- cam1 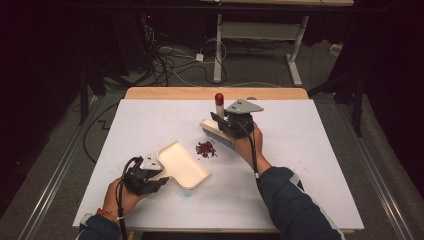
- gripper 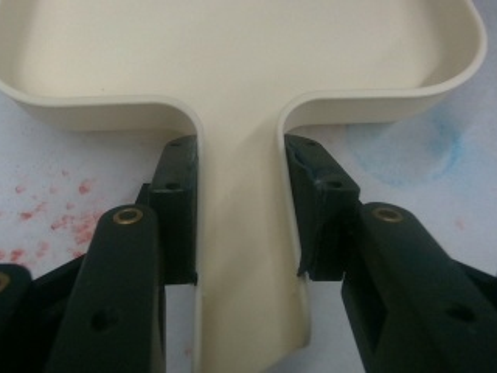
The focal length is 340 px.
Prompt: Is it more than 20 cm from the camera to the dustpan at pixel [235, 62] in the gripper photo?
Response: no

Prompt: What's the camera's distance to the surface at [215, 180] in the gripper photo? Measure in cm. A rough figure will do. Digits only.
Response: 11

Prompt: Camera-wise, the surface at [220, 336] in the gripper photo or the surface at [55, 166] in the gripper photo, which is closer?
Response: surface at [220, 336] in the gripper photo

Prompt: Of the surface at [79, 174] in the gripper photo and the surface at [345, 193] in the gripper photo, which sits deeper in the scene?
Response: surface at [79, 174] in the gripper photo

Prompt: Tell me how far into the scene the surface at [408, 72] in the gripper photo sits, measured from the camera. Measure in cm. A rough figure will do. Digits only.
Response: 14

